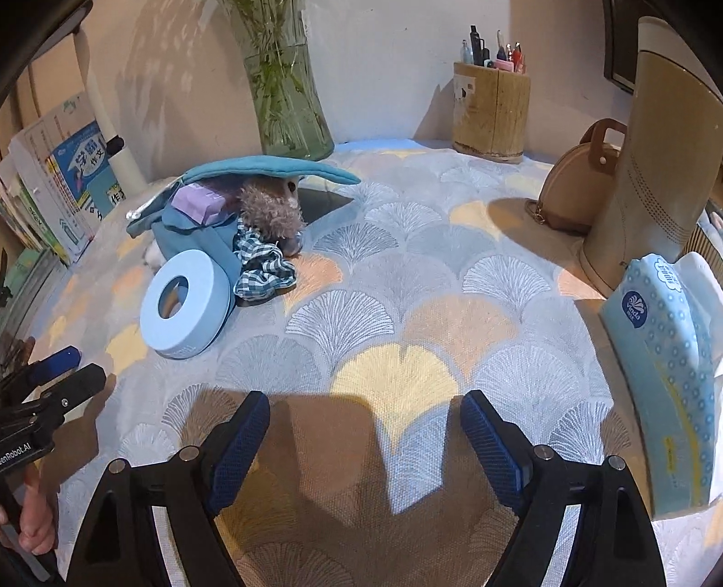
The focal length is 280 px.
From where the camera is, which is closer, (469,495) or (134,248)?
(469,495)

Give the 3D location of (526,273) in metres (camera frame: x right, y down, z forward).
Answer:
(0.102, -0.015, 0.154)

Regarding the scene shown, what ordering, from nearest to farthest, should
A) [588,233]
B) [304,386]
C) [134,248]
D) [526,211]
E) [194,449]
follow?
[194,449] < [304,386] < [588,233] < [526,211] < [134,248]

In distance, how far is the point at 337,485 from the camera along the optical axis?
0.09 meters

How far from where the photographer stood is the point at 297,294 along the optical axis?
0.16 metres

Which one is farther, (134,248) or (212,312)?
(134,248)

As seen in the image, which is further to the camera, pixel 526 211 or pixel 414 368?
pixel 526 211

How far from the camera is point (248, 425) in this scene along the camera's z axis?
8.5 centimetres

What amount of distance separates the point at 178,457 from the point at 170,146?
20.29 inches

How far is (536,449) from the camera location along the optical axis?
0.07m

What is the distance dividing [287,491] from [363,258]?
0.14 m

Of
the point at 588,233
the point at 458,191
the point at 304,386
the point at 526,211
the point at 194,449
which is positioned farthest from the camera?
the point at 458,191

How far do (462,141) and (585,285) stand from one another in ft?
0.74

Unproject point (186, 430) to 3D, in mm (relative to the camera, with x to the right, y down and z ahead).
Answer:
(-90, 68, 111)

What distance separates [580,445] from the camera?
0.08 meters

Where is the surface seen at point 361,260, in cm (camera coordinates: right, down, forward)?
(0.0, -2.1, 17.6)

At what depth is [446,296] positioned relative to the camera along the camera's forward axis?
0.15 metres

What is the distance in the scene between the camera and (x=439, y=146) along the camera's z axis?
32.3cm

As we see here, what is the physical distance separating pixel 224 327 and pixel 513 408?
0.16 meters

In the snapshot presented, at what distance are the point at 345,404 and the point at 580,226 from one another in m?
0.21

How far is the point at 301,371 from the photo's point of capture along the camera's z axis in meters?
0.13

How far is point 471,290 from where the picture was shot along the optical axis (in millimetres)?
150

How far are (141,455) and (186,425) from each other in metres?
0.04
